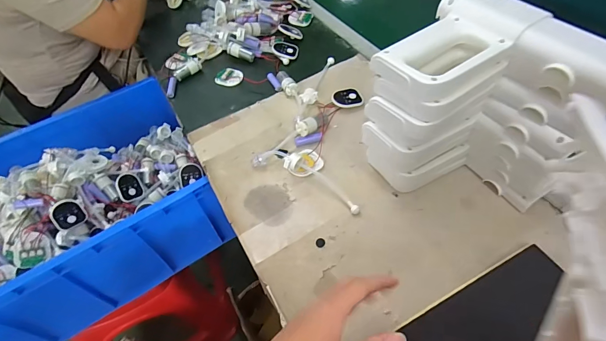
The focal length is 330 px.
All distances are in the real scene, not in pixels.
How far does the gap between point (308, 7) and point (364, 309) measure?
74.7 centimetres

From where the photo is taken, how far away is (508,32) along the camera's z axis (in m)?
0.36

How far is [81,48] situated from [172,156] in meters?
0.36

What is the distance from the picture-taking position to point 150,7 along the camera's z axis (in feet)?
3.08

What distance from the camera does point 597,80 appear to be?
31.6cm

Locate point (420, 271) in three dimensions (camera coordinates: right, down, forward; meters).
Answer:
(0.158, 0.136, 0.449)

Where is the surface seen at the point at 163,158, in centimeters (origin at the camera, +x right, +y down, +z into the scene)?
(-30.9, -2.7, 74.0)

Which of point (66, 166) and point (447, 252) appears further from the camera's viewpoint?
point (66, 166)

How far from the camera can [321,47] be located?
2.495 ft

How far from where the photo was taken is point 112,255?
0.62 meters

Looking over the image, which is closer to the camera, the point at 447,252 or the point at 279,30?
the point at 447,252

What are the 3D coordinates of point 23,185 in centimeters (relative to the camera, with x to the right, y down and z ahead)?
(-53.0, 2.8, 63.4)

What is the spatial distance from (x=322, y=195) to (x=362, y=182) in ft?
0.23

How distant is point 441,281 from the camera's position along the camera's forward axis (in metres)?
0.44

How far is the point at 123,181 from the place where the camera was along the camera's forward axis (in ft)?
2.24

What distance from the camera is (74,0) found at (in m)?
0.71

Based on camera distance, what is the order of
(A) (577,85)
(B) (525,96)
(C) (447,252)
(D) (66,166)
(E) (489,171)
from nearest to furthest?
(A) (577,85) → (B) (525,96) → (C) (447,252) → (E) (489,171) → (D) (66,166)

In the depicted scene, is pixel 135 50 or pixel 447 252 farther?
pixel 135 50

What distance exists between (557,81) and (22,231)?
0.81 meters

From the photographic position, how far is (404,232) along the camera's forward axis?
0.49 meters

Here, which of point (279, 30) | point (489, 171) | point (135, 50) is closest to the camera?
point (489, 171)

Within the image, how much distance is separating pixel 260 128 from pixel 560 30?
1.453 ft

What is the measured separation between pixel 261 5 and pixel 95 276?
0.70 m
